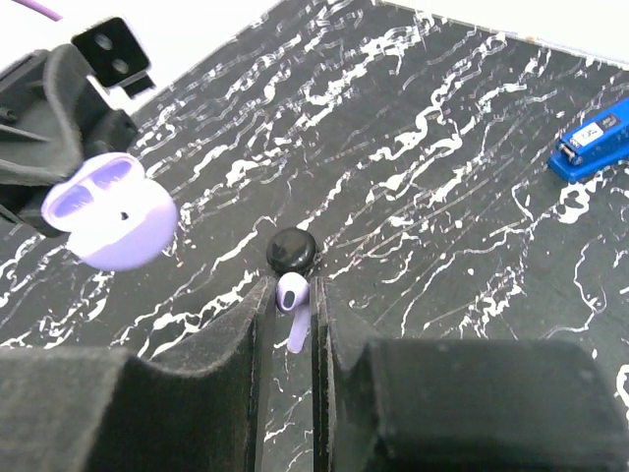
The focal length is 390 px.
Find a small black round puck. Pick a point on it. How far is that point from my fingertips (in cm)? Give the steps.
Where the fingertips would meet: at (294, 283), depth ≈ 14.9 cm
Small black round puck: at (291, 250), depth ≈ 36.3 cm
Ahead = object depth - fingertip depth = 36.3 - 14.9 = 21.4 cm
Right of the fingertips ≈ -1.4 cm
Down from the fingertips ≈ -0.7 cm
Straight-line distance = √(ahead² + right² + down²) = √(21.4² + (-1.4)² + (-0.7)²) = 21.5 cm
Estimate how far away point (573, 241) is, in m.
0.318
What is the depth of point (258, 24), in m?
0.643
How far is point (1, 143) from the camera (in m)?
0.196
